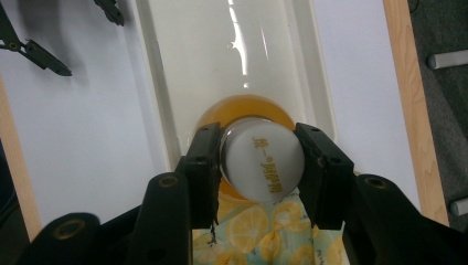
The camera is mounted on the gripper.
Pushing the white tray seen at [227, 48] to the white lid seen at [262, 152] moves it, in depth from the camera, closer
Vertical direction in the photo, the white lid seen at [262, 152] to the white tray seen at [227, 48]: up.
